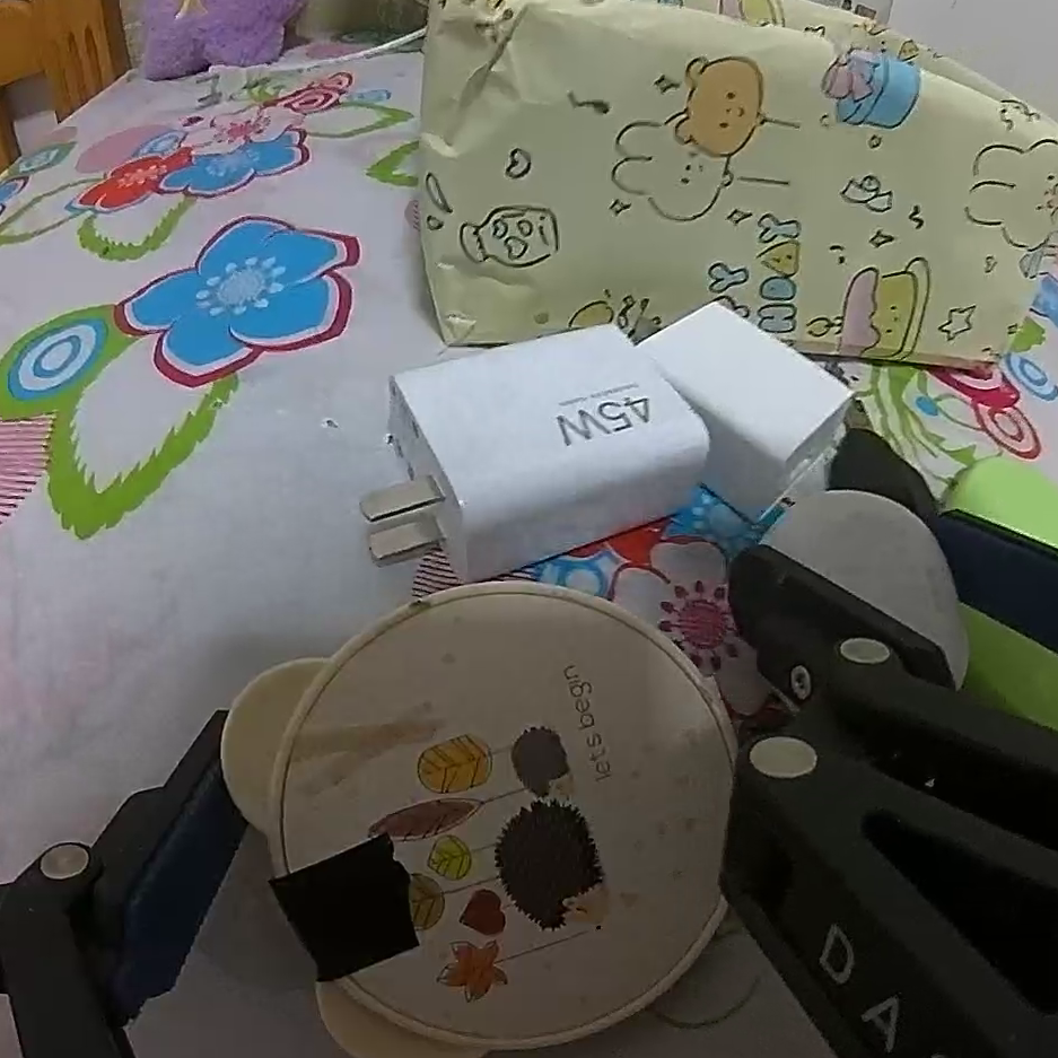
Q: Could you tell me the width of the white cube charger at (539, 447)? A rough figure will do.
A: About 47 millimeters
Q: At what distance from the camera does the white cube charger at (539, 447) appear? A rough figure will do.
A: About 133 millimeters
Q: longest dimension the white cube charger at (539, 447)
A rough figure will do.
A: About 73 millimeters
